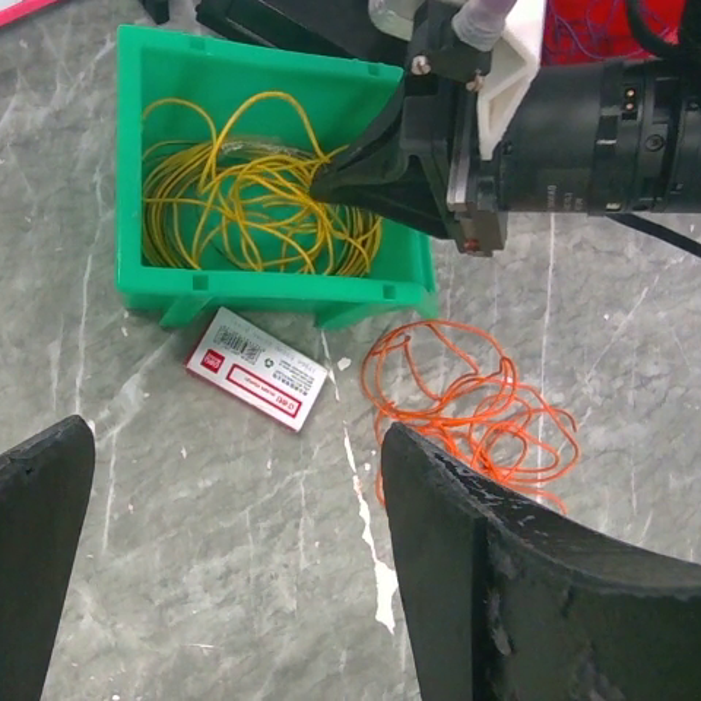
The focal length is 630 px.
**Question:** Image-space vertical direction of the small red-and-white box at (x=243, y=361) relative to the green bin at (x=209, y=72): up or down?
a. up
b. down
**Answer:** b

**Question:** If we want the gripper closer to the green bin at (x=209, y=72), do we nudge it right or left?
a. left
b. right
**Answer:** a

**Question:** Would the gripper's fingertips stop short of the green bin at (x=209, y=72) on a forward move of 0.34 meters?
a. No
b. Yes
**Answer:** a

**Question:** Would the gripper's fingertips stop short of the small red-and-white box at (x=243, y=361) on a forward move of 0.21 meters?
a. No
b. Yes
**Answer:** a

